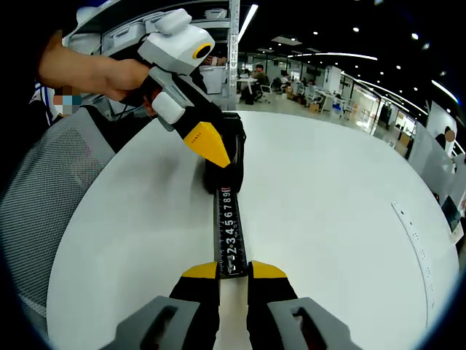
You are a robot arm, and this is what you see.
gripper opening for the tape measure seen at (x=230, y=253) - 1 inch.
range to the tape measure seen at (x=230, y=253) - 5 inches.
